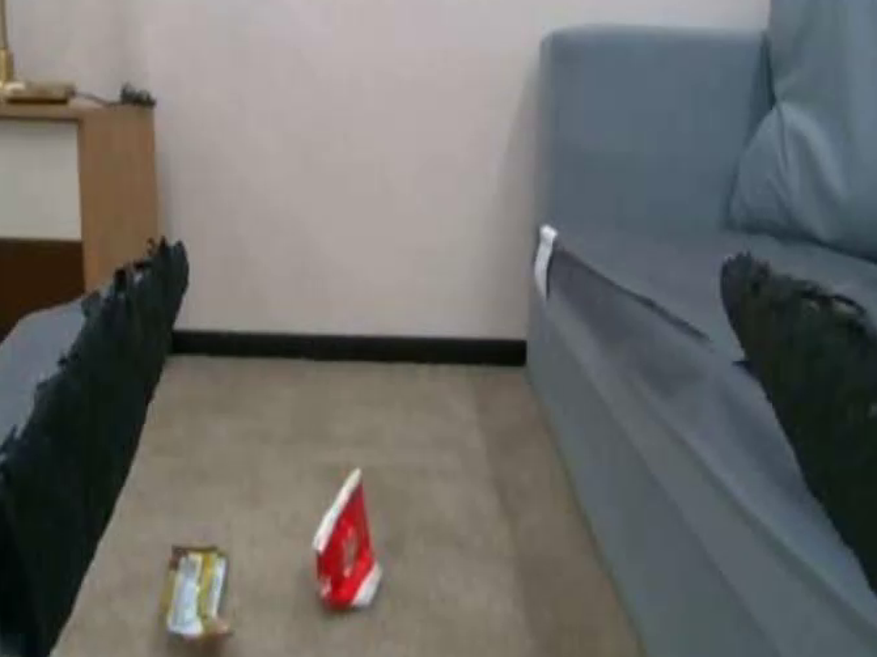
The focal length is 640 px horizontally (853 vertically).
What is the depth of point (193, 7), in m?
1.385
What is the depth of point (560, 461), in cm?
113.2
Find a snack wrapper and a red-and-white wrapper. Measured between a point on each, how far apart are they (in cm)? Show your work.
Snack wrapper: at (198, 593), depth ≈ 77.4 cm
Red-and-white wrapper: at (346, 546), depth ≈ 80.9 cm
Offset in the image plane ≈ 18.1 cm
Depth offset = 80.9 − 77.4 = 3.5 cm
Straight-line distance = √(offset in the image plane² + depth offset²) = √(18.1² + 3.5²) = 18.4 cm
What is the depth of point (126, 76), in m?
1.400
